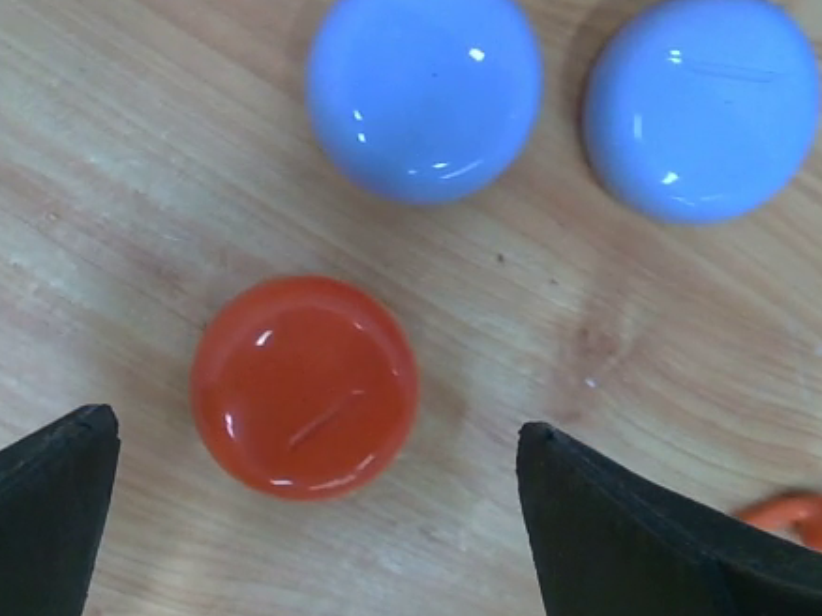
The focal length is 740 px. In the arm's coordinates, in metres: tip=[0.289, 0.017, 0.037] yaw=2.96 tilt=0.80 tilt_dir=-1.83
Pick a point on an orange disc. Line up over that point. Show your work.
Orange disc: at (306, 369)
Spot straight below the gripper: (310, 429)
Gap right in the picture ≈ -0.001 m
Gap up in the picture ≈ 0.012 m
Picture right, in the arm's axes = (cos(yaw), sin(yaw)) = (cos(2.96), sin(2.96)) = (-0.984, 0.181)
Picture up, in the arm's axes = (-sin(yaw), cos(yaw)) = (-0.181, -0.984)
Move = gap right * picture right + gap up * picture up = -0.001 * (-0.984, 0.181) + 0.012 * (-0.181, -0.984) = (-0.001, -0.012) m
Goal = tip + move = (0.289, 0.017) + (-0.001, -0.012) = (0.288, 0.005) m
Distance to move = sqrt((-0.001)^2 + (-0.012)^2) = 0.012 m
Lined up before the move (within 0.02 m)? 0.012 < 0.02, so yes
